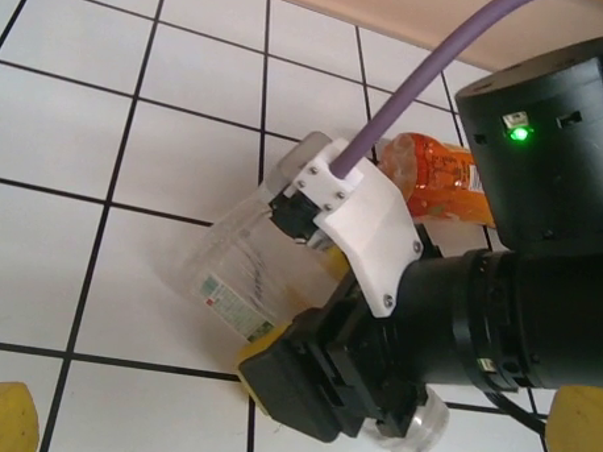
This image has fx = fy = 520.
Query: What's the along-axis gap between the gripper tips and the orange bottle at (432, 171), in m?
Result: 0.278m
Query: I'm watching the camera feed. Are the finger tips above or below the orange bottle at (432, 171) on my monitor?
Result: below
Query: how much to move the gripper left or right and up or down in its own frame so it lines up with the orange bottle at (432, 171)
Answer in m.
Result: right by 0.102m, down by 0.061m
